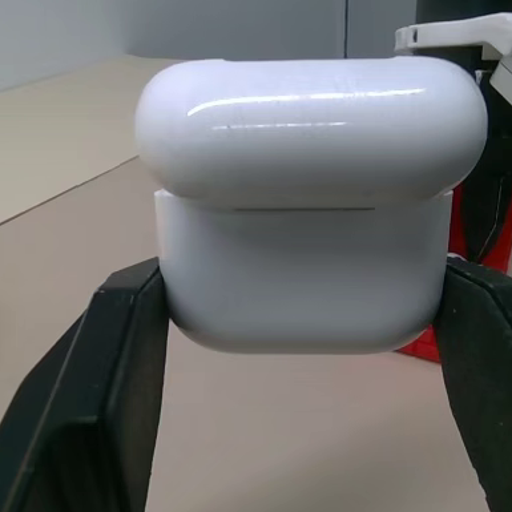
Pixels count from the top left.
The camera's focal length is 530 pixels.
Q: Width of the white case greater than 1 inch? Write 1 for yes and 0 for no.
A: 1
